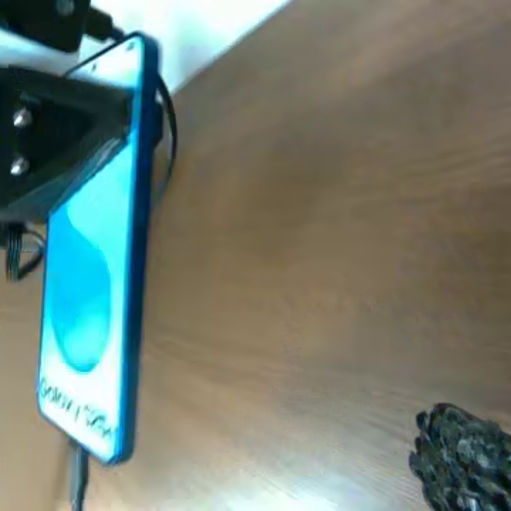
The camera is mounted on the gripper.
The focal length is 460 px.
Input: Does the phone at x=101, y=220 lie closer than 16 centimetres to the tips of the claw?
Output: Yes
